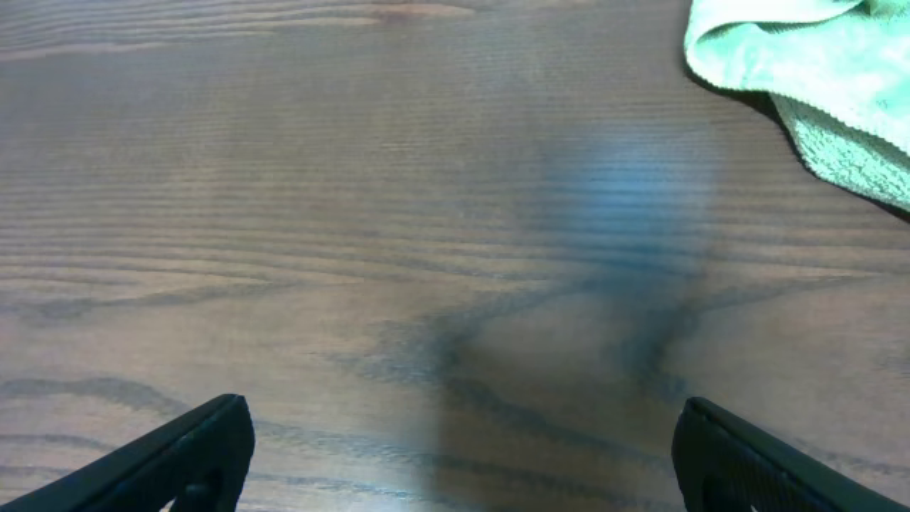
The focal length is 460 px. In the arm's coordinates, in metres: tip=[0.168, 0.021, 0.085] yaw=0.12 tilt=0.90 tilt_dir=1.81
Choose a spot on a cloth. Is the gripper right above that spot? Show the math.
Cloth: at (816, 51)
Where the gripper would land: (492, 445)
Error right in the picture ≈ 0.171 m
Error up in the picture ≈ 0.187 m
Picture right, in the arm's axes = (cos(yaw), sin(yaw)) = (cos(0.12), sin(0.12)) = (0.993, 0.120)
Picture up, in the arm's axes = (-sin(yaw), cos(yaw)) = (-0.120, 0.993)
Move = error right × picture right + error up × picture up = 0.171 × (0.993, 0.120) + 0.187 × (-0.120, 0.993) = (0.147, 0.206) m
Target = tip + move = (0.168, 0.021) + (0.147, 0.206) = (0.315, 0.227) m
Distance to move = √(0.147² + 0.206²) = 0.253 m
Lined up (within 0.02 m)? 0.253 ≥ 0.02, so no
